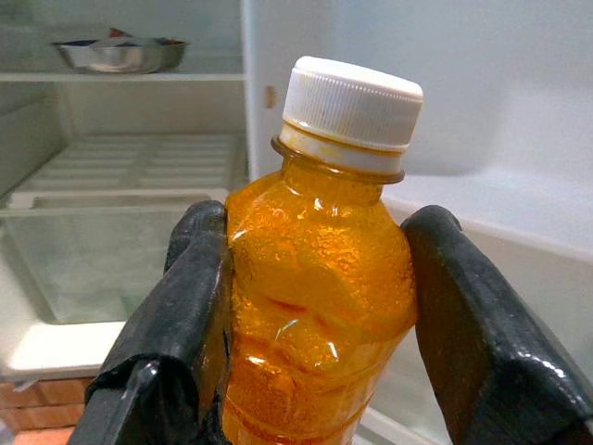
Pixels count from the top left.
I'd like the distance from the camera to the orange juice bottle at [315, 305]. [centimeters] 7.7
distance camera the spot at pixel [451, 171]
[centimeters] 26.9
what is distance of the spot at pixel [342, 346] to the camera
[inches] 3.0
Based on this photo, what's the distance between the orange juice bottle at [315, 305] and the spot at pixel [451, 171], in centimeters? 22.6
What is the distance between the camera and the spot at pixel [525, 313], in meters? 0.061
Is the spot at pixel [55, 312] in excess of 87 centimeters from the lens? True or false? False.
